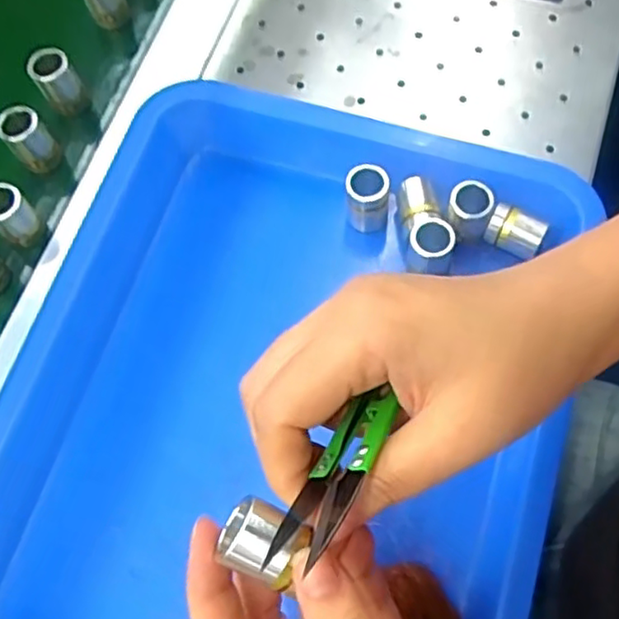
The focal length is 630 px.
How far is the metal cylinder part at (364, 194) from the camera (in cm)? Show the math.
Edge pixels: (366, 163), (366, 234)
Physical span ≈ 3.8 cm
Span in the image = 234 - 163 = 71 px
Depth = focal length * physical span / span in the image = 630 * 3.8 / 71 = 33.7 cm
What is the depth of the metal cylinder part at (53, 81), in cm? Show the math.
Edge pixels: (36, 50), (79, 113)
Physical span ≈ 4.6 cm
Span in the image = sqrt((79 - 36)^2 + (113 - 50)^2) = 76 px
Depth = focal length * physical span / span in the image = 630 * 4.6 / 76 = 38.1 cm
